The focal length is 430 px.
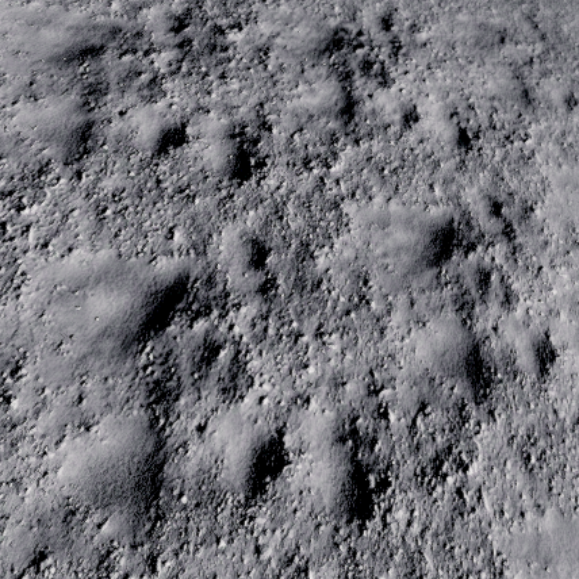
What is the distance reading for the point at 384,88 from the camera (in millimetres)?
7329

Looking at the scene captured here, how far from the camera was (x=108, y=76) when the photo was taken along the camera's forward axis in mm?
5568

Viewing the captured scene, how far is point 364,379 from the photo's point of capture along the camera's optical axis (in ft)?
17.5

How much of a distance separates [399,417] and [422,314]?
137 centimetres

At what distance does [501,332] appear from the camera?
6.26 meters

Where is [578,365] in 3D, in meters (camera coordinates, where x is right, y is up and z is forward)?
(3.88, -0.97, 6.49)

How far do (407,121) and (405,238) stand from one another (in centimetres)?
233

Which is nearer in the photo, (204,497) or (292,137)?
(204,497)

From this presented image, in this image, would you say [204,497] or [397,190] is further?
[397,190]

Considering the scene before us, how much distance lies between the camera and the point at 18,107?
497cm

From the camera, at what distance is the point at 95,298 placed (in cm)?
458

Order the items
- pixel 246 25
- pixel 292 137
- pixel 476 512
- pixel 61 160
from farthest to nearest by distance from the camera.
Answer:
pixel 246 25, pixel 292 137, pixel 476 512, pixel 61 160

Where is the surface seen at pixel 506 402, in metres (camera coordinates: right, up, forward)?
(2.65, -1.34, 5.89)

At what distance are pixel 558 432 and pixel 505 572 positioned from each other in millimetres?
1805

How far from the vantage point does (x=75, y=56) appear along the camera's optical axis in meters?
5.50

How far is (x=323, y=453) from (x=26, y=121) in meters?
5.29

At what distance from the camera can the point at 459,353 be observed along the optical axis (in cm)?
591

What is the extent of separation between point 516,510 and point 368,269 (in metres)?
3.08

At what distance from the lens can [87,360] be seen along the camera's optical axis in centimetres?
436

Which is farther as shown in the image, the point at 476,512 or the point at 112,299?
the point at 476,512

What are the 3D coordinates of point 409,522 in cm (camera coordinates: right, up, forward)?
(120, -235, 497)

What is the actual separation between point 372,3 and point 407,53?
139cm

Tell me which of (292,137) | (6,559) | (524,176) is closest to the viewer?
(6,559)
